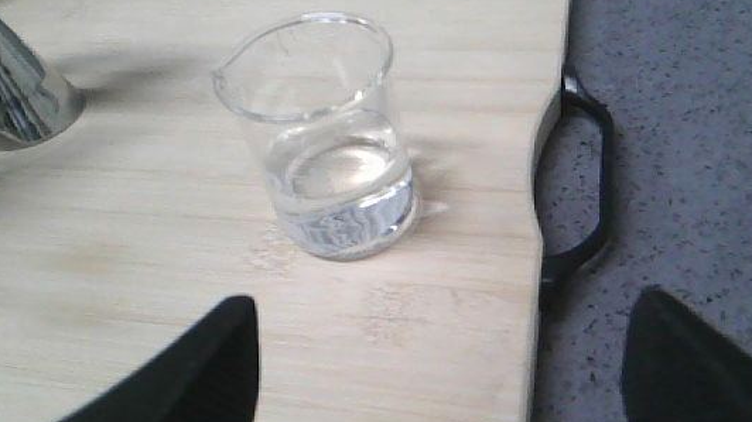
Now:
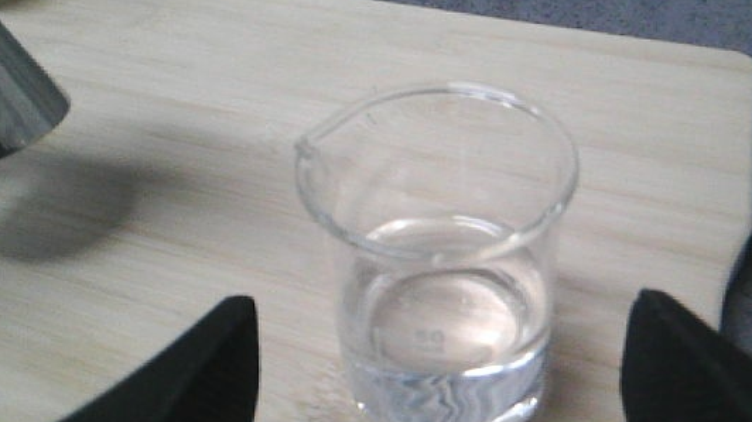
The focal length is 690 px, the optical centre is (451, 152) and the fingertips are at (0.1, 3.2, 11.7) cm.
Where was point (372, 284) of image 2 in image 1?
[290, 165]
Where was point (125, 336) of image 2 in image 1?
[124, 236]
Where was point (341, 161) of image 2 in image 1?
[246, 80]
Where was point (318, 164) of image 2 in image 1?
[230, 82]
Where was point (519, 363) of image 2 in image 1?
[393, 192]
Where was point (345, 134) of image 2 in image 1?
[244, 61]
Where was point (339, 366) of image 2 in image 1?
[278, 224]
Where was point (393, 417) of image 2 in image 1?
[316, 241]
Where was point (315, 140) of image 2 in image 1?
[224, 67]
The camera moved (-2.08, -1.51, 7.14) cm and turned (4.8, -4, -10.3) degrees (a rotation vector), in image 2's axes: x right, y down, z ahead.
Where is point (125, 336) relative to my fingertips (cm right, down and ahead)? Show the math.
In image 1: (124, 236)
Lens distortion: small
Without the rotation = (124, 236) rotated by (-4.8, 4, 10.3) degrees = (164, 237)
Shift in y = 237 − 336 = -99 px
Pixels from centre = 237 − 152 = 85 px
Depth = (focal length × move down − pixels from centre × move ahead) ÷ shift = (690 × (-1.51) − 85 × 7.14) ÷ (-99) = (-1041.9 − 606.9) ÷ (-99) = -1648.8 ÷ (-99) = 16.7 cm
Right of the camera = (x − centre x) × depth ÷ focal length = (125 − 451) × 16.7 ÷ 690 = -7.9 cm
Down from the camera = (y − centre y) × depth ÷ focal length = (336 − 152) × 16.7 ÷ 690 = 4.5 cm
From the fingertips = (right, down, depth) − fingertips = (-7.9, 4.5, 16.7) − (0.1, 3.2, 11.7) = (-8.0, 1.3, 5.0) cm
Between the fingers? no
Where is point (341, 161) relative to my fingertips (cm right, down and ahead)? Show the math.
In image 1: (246, 80)
Lens distortion: small
Without the rotation = (246, 80) rotated by (-4.8, 4, 10.3) degrees = (309, 108)
Shift in y = 108 − 161 = -53 px
Pixels from centre = 108 − 152 = -44 px
Depth = (focal length × move down − pixels from centre × move ahead) ÷ shift = (690 × (-1.51) − (-44) × 7.14) ÷ (-53) = (-1041.9 − (-314.16)) ÷ (-53) = -727.74 ÷ (-53) = 13.7 cm
Right of the camera = (x − centre x) × depth ÷ focal length = (341 − 451) × 13.7 ÷ 690 = -2.2 cm
Down from the camera = (y − centre y) × depth ÷ focal length = (161 − 152) × 13.7 ÷ 690 = 0.2 cm
From the fingertips = (right, down, depth) − fingertips = (-2.2, 0.2, 13.7) − (0.1, 3.2, 11.7) = (-2.3, -3.0, 2.0) cm
Between the fingers? no
